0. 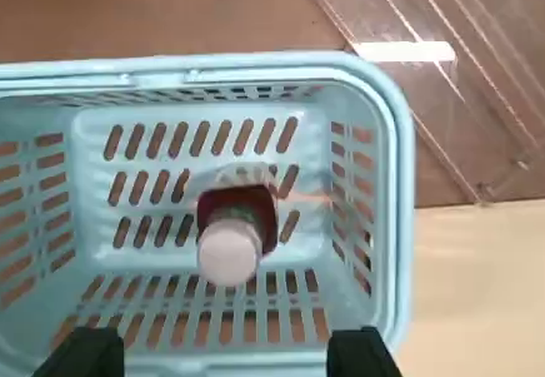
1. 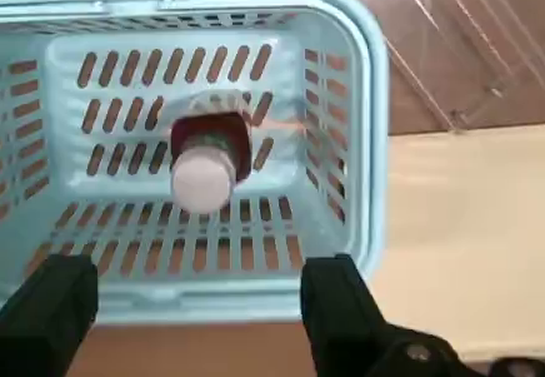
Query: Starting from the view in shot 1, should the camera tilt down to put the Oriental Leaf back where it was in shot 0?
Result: no
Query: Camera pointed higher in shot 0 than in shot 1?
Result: yes
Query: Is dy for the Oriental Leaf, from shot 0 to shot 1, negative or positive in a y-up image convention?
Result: positive
